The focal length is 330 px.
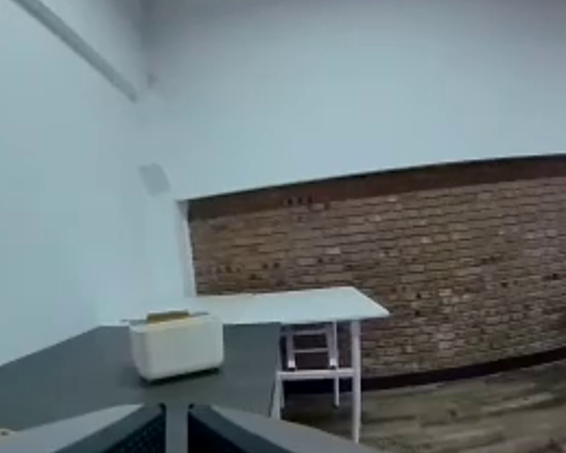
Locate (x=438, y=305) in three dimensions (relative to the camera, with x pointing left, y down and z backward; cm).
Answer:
(-99.0, 47.4, -206.9)

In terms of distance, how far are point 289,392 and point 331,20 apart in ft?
8.009

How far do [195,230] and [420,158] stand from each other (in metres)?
1.479

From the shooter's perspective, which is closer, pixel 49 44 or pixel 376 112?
pixel 49 44

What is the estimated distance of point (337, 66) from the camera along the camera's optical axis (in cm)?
204.5

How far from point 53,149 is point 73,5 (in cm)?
76.5

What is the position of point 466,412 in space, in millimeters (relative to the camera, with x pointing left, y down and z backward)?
(-1041, 956, -1622)

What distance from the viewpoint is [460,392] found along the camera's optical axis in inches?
72.77

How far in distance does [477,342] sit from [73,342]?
2300 millimetres

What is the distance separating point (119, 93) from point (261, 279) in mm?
1444

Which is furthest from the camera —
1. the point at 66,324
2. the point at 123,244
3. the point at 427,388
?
the point at 427,388

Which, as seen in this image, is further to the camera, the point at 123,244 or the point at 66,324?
the point at 123,244

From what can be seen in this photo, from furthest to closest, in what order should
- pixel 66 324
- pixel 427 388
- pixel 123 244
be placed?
pixel 427 388, pixel 123 244, pixel 66 324

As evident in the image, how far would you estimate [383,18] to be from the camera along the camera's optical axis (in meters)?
2.056

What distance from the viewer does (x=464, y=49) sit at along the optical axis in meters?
2.035

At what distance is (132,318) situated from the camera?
1.352m

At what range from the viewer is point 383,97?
203.2 cm

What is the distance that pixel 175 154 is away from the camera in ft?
6.691

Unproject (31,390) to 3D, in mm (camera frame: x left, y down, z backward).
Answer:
(536, 369, -532)

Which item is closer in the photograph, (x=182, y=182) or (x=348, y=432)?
(x=348, y=432)

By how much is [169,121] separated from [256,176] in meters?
0.695

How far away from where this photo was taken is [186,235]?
6.935ft

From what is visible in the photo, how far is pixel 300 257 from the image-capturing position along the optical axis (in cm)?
211.7
